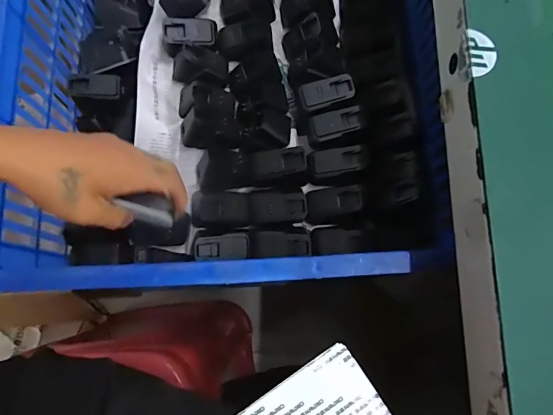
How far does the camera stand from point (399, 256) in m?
0.349

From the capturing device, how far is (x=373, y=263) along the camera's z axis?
349 millimetres

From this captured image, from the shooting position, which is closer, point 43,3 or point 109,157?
point 109,157

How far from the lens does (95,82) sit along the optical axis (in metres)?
0.521

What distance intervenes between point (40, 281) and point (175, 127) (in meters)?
0.236

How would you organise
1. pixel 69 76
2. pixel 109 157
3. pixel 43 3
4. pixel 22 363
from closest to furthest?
pixel 109 157, pixel 22 363, pixel 43 3, pixel 69 76

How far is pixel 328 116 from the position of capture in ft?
1.564

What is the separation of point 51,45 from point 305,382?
46.6cm

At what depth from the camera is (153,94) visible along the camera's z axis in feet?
1.645

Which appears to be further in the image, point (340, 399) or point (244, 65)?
point (244, 65)

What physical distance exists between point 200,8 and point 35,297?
517 mm

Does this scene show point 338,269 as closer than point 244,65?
Yes

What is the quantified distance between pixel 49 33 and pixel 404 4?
0.426 m

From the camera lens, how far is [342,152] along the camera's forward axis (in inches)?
18.40

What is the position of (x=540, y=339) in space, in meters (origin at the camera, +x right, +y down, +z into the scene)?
(0.171, 0.086, 0.263)

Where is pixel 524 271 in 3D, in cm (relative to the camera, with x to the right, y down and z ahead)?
(17.2, 4.4, 28.1)

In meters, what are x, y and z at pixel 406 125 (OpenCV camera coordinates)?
(0.152, -0.096, 0.476)

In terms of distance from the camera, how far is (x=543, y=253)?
0.277 meters

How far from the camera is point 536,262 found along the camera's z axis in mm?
278

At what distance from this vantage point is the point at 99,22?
0.562 m

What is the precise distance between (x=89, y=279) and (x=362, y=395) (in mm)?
236

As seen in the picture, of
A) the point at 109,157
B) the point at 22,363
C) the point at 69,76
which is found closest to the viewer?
the point at 109,157
